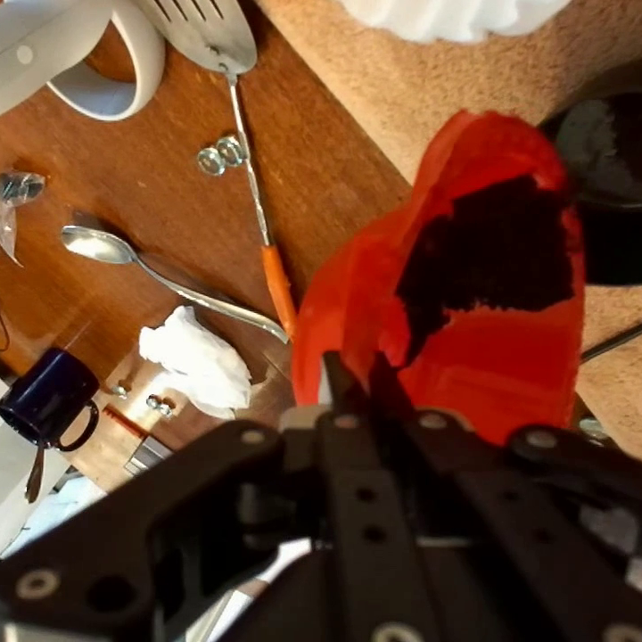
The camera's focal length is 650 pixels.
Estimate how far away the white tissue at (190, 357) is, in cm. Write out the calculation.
Physical size ≈ 11.0 cm
Edge pixels: (159, 327), (242, 409)
Apparent size = √((242 − 159)² + (409 − 327)²) = 117 px
Depth = focal length × physical size ÷ apparent size = 650 × 11.0 ÷ 117 = 61.1 cm
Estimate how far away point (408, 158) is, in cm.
32.9
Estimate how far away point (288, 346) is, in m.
0.522
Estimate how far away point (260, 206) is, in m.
0.419
